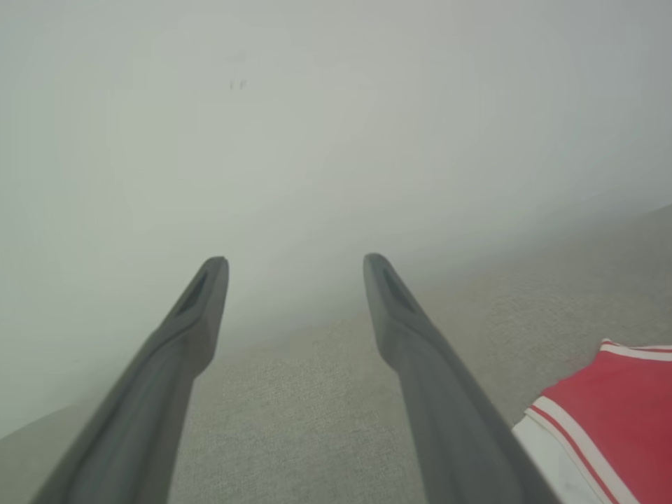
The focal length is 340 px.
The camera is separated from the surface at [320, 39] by 0.40 m.
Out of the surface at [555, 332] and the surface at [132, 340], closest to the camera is the surface at [555, 332].
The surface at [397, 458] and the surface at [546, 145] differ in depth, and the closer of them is the surface at [397, 458].
